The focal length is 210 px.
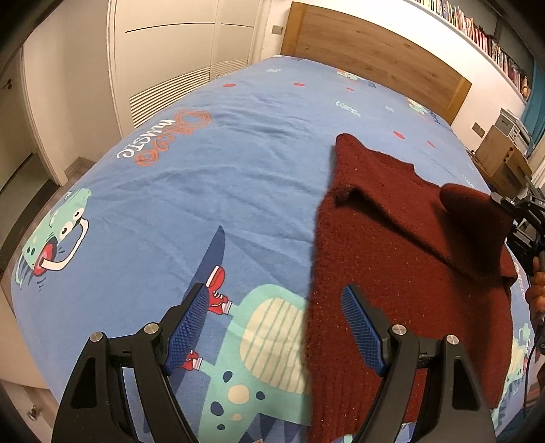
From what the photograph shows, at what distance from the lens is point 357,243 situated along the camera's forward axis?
23.7 centimetres

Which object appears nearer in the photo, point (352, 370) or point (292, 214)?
point (352, 370)

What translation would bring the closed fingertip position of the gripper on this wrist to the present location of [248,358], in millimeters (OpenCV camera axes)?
(-23, 84, 36)

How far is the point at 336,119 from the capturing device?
18.92 inches

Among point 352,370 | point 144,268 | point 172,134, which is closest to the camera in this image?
point 352,370

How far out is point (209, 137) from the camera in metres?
0.347

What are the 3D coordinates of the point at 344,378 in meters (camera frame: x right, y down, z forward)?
(0.066, 0.140, 0.153)

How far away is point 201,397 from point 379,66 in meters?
1.740

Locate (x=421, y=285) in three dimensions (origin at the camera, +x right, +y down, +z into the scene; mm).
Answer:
(193, 74, 219)

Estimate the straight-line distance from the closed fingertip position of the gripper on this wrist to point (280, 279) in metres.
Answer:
0.090

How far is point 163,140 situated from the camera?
1.087 feet

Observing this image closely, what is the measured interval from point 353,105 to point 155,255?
71.9 centimetres

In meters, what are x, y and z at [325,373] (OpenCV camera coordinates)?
(0.047, 0.131, 0.154)

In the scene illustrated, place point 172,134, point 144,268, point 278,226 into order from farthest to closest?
point 172,134, point 278,226, point 144,268

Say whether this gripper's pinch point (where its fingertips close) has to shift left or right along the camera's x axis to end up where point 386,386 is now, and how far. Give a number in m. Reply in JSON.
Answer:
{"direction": "right", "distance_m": 0.035}

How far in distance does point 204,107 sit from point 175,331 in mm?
503

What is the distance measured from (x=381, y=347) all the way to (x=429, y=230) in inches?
11.22

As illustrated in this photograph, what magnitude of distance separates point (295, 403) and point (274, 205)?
0.235 metres

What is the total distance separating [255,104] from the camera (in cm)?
45.9

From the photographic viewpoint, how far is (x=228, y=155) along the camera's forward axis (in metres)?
0.320

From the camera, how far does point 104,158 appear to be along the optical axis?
0.953 feet

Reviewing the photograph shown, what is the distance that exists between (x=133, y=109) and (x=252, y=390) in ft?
3.196

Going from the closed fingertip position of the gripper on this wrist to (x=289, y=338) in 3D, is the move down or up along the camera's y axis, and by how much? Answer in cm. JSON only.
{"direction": "down", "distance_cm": 7.0}

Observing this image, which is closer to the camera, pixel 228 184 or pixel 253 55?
pixel 228 184

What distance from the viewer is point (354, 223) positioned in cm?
25.2

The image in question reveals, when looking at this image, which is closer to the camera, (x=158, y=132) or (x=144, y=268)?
(x=144, y=268)

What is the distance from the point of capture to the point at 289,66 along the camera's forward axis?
85.9 centimetres
